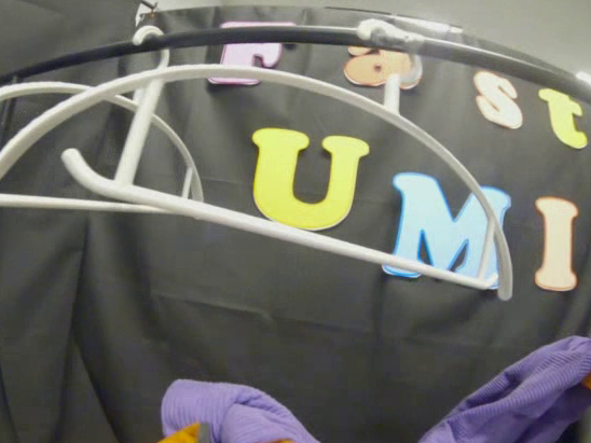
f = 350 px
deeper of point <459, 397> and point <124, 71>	Point <124, 71>.
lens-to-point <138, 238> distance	91.4 cm.
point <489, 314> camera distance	80.7 cm.
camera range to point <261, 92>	98.2 cm.
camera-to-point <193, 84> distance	100.8 cm.
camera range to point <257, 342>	86.1 cm.
